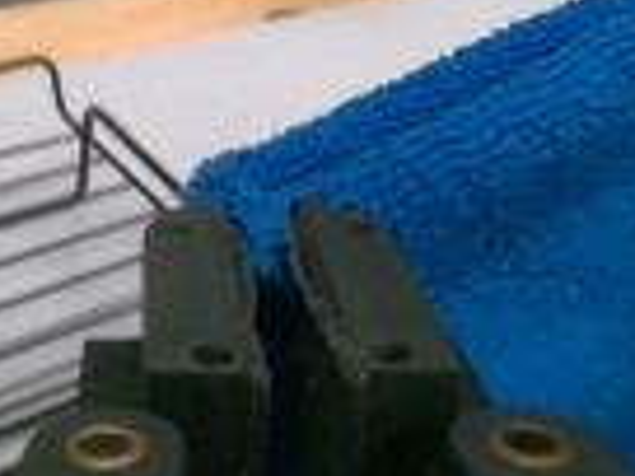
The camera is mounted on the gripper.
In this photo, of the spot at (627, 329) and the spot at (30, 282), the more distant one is the spot at (30, 282).
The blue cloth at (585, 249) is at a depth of 5.9 in.
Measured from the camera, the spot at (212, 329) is 3.3 in away.
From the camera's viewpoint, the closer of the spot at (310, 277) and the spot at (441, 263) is the spot at (310, 277).
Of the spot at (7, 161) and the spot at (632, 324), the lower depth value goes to the spot at (632, 324).
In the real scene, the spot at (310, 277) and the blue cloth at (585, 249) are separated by 2.7 in, point to point.
